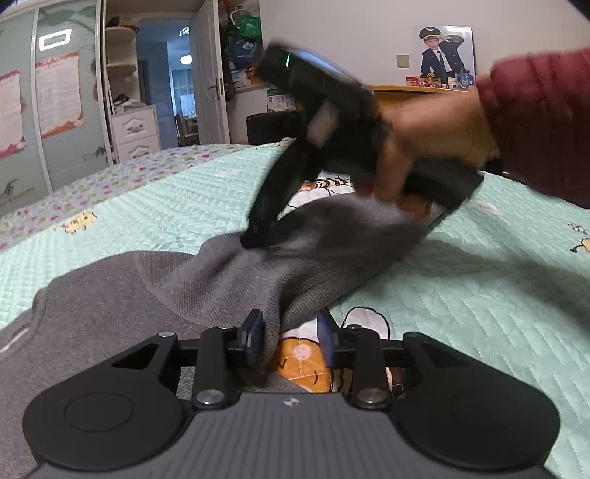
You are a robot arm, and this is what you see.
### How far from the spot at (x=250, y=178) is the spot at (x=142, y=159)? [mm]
~813 mm

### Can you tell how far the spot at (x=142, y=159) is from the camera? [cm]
~102.3 cm

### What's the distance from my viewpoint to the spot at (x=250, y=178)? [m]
~0.501 m

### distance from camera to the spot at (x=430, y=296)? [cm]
~18.2 cm

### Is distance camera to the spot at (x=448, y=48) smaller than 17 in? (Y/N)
N

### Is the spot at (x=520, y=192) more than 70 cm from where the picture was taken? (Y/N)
N

